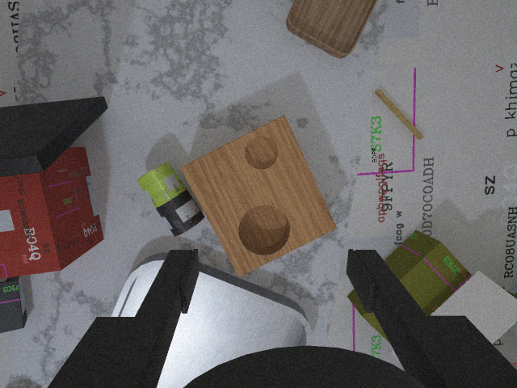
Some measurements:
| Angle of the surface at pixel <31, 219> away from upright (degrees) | 90 |
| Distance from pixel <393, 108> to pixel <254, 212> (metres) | 0.168 |
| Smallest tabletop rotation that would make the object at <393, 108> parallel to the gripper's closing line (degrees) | 43 |
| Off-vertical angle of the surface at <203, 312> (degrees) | 90 |
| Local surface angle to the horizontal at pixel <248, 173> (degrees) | 0 |
